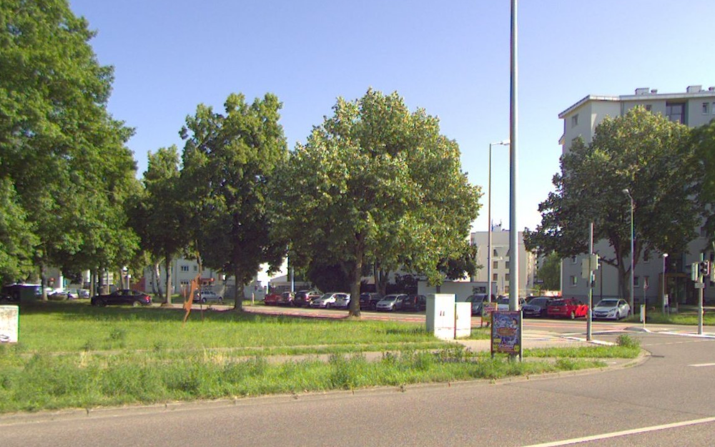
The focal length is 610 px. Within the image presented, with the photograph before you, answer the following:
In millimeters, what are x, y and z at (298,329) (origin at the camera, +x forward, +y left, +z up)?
(21455, 2089, -3598)

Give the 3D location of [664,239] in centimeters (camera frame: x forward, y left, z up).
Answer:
(6148, -2989, -157)

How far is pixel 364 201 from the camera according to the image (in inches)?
1174

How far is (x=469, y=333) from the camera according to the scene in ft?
77.6

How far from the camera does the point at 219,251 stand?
37467 millimetres

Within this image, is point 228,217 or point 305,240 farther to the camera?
point 228,217

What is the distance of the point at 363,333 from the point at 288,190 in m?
10.0

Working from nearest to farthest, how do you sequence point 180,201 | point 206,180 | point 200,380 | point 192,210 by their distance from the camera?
point 200,380
point 206,180
point 192,210
point 180,201

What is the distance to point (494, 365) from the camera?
11938mm

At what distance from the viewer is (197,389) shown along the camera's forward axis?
851cm

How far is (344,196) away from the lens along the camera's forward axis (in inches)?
1271

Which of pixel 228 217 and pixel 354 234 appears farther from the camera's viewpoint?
pixel 228 217

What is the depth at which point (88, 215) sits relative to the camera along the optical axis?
1374 inches

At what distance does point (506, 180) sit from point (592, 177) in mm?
47380

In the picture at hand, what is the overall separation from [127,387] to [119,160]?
37.1 metres

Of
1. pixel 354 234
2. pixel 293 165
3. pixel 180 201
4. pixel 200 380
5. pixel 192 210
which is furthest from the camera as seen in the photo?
pixel 180 201

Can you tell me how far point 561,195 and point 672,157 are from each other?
1007cm

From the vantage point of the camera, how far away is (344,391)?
9464 millimetres

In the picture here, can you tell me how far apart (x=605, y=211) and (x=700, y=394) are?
50.0 meters

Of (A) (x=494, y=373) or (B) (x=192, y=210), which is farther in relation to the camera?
(B) (x=192, y=210)

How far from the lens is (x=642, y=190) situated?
52.3m

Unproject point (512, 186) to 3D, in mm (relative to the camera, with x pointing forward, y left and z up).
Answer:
(13678, -3369, 741)

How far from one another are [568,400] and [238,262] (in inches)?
1313
